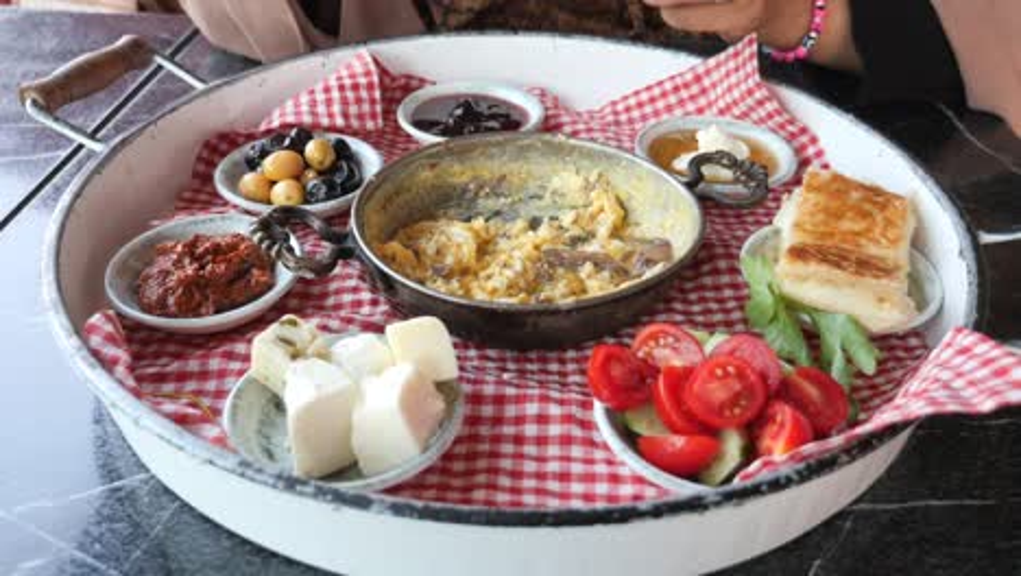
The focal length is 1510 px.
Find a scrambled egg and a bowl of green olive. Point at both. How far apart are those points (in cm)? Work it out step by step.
Scrambled egg: at (529, 252), depth ~ 77.1 cm
Bowl of green olive: at (297, 171), depth ~ 83.6 cm
Offset in the image plane ~ 13.5 cm
Depth offset = 83.6 - 77.1 = 6.5 cm
Total distance = sqrt(offset in the image plane**2 + depth offset**2) = sqrt(13.5**2 + 6.5**2) = 15.0 cm
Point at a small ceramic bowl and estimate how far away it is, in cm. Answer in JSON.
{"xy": [273, 444], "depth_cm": 64.4}
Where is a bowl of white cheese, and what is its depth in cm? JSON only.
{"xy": [347, 402], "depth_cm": 62.1}
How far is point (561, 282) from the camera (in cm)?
75.4
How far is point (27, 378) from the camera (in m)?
0.701
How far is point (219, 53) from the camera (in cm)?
101.1
